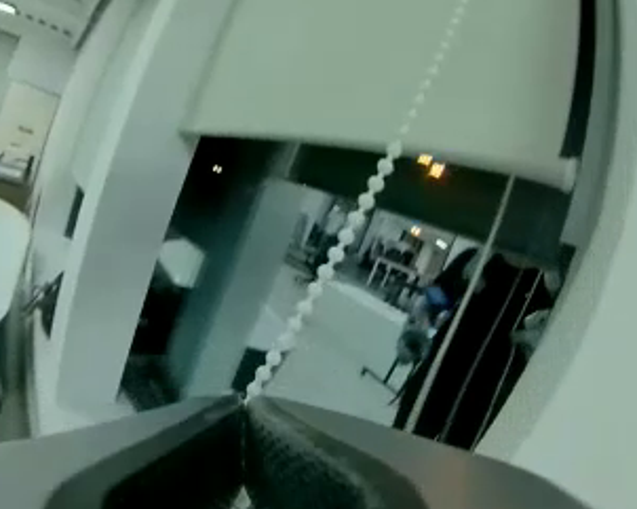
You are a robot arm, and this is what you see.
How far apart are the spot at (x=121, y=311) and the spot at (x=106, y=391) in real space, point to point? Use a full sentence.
A straight line from the spot at (x=121, y=311) to the spot at (x=106, y=391) would be 27.8 cm long.
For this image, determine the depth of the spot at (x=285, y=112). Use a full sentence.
The camera is separated from the spot at (x=285, y=112) by 42.1 cm.
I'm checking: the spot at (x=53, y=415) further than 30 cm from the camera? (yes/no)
yes
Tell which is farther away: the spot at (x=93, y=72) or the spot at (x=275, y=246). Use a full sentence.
Between the spot at (x=93, y=72) and the spot at (x=275, y=246), the more distant from the lens is the spot at (x=93, y=72).
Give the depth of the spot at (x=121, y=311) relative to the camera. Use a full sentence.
From the lens, the spot at (x=121, y=311) is about 71.3 cm away.
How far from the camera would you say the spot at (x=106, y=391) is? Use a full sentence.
The camera sees the spot at (x=106, y=391) at a depth of 75.1 cm.
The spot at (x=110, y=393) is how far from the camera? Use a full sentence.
From where the picture was taken, the spot at (x=110, y=393) is about 76.4 cm away.
